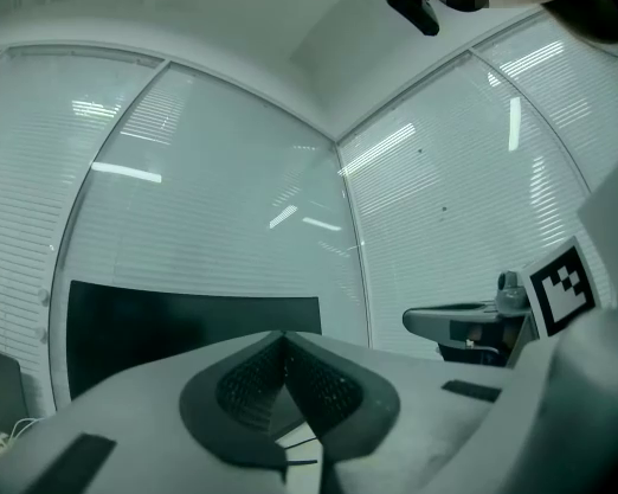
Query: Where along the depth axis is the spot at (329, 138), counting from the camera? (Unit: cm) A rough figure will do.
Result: 130
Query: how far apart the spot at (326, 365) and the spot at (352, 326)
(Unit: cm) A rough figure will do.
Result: 86
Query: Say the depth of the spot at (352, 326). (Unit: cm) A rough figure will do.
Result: 84
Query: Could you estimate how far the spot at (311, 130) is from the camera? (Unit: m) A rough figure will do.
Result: 1.16
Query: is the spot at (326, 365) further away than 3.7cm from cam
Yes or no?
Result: Yes.
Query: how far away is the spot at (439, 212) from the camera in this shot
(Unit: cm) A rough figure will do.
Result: 75
